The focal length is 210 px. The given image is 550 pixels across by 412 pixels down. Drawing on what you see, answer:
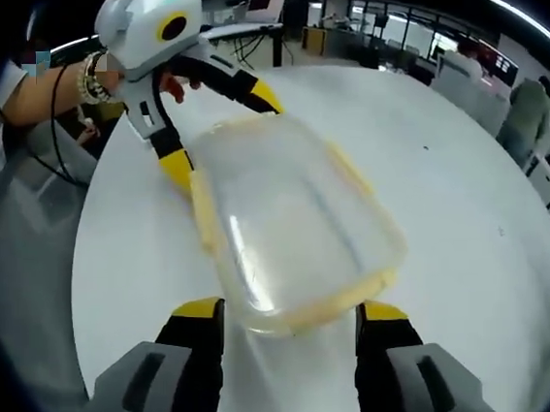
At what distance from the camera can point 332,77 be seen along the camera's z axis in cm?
50.6

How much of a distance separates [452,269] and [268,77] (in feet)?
1.897

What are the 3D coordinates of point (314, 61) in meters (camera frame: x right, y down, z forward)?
(0.787, -3.051, 3.496)

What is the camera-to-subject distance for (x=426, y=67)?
258.5 cm

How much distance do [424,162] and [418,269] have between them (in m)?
0.197

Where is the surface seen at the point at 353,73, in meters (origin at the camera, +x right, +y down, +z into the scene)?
(0.264, -0.464, 0.567)

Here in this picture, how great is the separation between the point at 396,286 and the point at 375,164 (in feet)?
0.552

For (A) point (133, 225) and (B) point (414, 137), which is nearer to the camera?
(A) point (133, 225)

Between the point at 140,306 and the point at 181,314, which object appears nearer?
the point at 181,314

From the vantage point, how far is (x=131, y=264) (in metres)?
0.171

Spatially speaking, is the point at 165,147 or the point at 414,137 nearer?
the point at 165,147

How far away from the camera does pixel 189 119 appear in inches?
13.36

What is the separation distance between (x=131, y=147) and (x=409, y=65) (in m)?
4.974

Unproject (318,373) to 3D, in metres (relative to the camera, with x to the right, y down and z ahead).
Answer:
(0.031, 0.128, 0.116)

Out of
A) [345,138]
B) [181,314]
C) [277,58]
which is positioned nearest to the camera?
[181,314]

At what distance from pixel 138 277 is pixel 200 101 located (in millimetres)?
381

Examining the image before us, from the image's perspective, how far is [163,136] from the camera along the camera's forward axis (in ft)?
0.461

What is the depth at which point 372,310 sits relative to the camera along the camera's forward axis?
0.084 meters

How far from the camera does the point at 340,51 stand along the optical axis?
372.3cm

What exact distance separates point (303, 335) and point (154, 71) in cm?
25.5

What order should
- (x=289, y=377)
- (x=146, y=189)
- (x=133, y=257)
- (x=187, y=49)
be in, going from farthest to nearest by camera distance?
1. (x=146, y=189)
2. (x=133, y=257)
3. (x=187, y=49)
4. (x=289, y=377)

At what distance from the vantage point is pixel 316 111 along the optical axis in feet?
1.130

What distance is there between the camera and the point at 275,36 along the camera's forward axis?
1.931 feet
